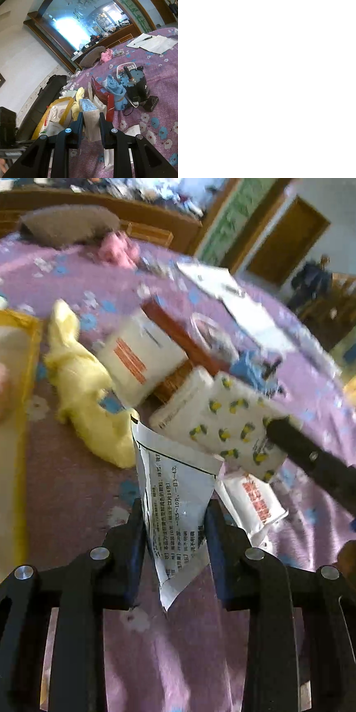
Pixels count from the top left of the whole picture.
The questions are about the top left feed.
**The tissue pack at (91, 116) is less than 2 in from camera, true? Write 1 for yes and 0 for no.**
0

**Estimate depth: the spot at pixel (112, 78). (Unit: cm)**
Estimated at 17.4 cm.

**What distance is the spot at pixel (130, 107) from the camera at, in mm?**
172 mm, roughly.

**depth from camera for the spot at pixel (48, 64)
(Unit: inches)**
That's 65.4 in.

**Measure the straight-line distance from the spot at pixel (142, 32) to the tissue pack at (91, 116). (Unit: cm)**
My estimate is 130.7 cm.

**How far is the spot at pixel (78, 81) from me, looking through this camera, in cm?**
I'd say 55.9 cm.

